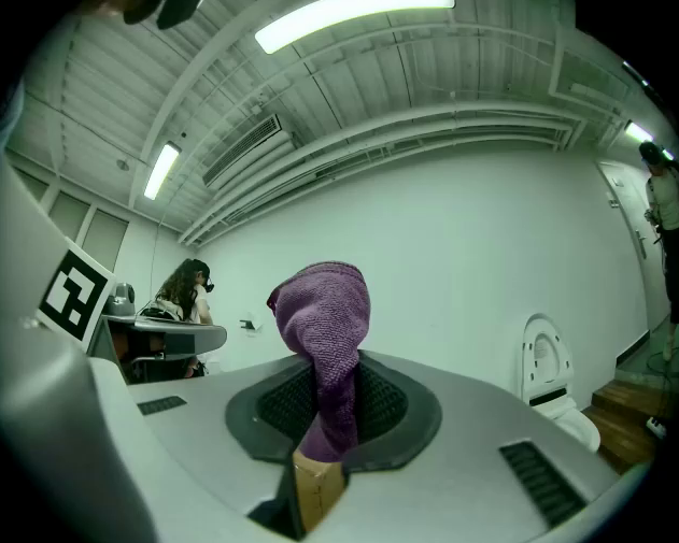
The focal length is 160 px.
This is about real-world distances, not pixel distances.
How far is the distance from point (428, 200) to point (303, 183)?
4.495 feet

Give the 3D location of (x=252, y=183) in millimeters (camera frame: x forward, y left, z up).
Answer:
(1538, 962, 974)

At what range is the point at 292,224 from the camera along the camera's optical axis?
183.0 centimetres

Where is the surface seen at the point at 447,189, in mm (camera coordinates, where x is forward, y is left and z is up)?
(1169, -931, 704)

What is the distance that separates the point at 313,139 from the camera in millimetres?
1449

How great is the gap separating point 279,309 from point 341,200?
5.524 ft

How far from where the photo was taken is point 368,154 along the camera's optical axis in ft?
4.586

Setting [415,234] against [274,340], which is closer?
[415,234]

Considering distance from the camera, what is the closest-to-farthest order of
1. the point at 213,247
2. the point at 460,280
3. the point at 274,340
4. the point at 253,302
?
the point at 460,280, the point at 274,340, the point at 253,302, the point at 213,247

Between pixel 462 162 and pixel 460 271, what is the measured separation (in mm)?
1088

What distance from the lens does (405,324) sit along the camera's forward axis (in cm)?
108.0

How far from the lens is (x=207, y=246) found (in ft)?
9.409

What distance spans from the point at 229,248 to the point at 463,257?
118.89 inches

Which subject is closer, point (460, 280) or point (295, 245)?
point (460, 280)

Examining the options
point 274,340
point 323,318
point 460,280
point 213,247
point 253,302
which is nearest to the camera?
point 323,318

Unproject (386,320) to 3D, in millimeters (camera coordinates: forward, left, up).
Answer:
(1139, -346, -362)

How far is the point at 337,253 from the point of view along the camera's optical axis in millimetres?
1469

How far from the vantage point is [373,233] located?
53.59 inches

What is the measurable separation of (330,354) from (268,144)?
1878 millimetres

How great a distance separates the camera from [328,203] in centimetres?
167.2

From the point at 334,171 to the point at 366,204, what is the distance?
554 mm

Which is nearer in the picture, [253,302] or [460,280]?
[460,280]

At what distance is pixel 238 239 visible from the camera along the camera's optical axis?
7.562ft
